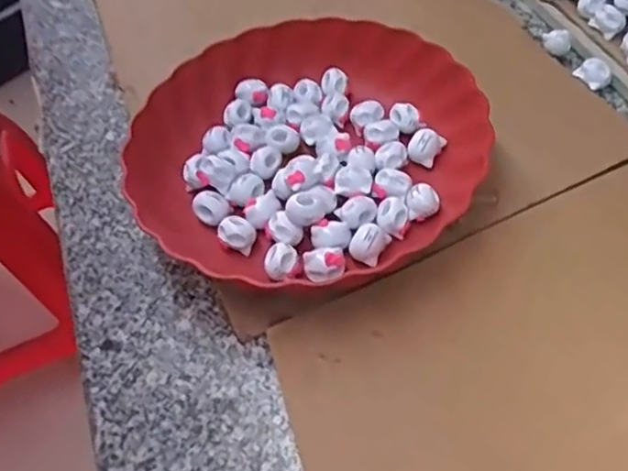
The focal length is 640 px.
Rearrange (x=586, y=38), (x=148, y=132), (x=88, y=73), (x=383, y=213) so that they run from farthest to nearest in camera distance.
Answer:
(x=88, y=73)
(x=586, y=38)
(x=148, y=132)
(x=383, y=213)

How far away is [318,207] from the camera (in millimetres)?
417

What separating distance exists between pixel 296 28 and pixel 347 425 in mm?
312

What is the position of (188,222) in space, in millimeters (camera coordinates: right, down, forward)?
(-86, -9, 443)

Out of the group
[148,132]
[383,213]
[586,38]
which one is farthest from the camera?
[586,38]

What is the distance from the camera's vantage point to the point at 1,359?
123.0 cm

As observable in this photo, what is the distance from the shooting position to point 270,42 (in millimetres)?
511

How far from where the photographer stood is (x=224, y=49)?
0.498 meters

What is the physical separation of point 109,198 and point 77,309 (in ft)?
0.321

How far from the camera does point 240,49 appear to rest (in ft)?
1.651

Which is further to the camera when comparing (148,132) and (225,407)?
(148,132)

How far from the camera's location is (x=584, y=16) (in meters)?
0.519

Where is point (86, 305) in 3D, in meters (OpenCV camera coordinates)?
(-0.152, 0.047, 0.436)

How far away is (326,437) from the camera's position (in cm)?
35.6

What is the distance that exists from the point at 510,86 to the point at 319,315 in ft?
0.971

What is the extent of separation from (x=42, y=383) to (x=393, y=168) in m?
1.102

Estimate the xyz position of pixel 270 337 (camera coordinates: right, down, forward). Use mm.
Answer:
(-27, 64, 399)

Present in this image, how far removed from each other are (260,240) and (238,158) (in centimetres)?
7.3

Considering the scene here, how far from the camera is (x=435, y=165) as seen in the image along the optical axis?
0.458 m

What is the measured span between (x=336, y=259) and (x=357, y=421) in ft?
0.327

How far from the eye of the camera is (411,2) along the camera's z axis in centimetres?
58.8

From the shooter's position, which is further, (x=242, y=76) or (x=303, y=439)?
(x=242, y=76)

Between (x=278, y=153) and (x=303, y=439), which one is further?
(x=278, y=153)
